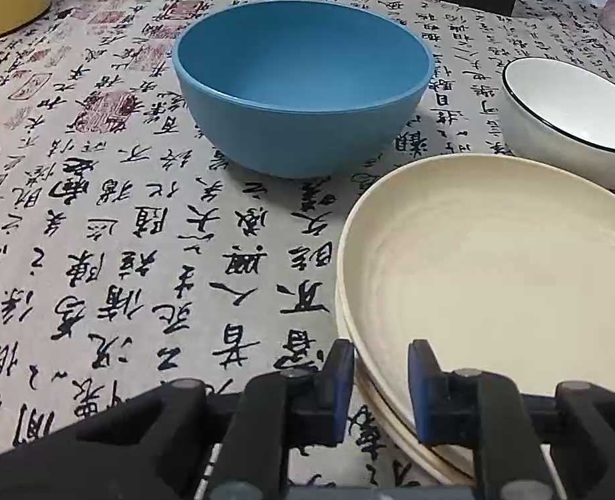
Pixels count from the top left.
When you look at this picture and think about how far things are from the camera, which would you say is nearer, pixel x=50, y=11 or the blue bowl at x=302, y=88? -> The nearer one is the blue bowl at x=302, y=88.
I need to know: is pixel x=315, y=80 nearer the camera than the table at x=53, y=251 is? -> No
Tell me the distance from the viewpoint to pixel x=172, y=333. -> It's about 22.9 cm away.
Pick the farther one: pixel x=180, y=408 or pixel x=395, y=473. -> Farther: pixel x=395, y=473
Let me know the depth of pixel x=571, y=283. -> Depth: 22.5 cm.
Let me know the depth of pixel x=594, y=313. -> It's roughly 21.2 cm from the lens.
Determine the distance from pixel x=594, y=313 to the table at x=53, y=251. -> My estimate is 28.9 cm.
